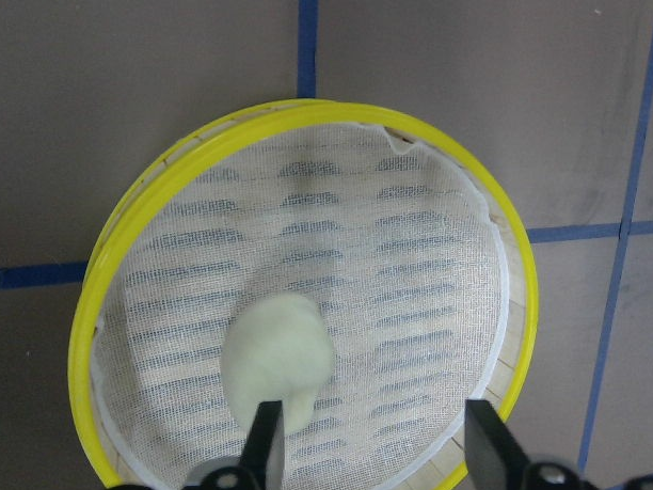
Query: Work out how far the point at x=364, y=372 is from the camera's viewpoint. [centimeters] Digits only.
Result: 26.9
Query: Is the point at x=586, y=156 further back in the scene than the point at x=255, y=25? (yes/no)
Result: Yes
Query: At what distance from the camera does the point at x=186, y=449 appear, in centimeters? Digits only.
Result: 24.3
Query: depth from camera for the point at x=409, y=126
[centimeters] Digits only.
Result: 21.7
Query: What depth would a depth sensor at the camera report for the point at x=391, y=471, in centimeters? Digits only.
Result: 28.4
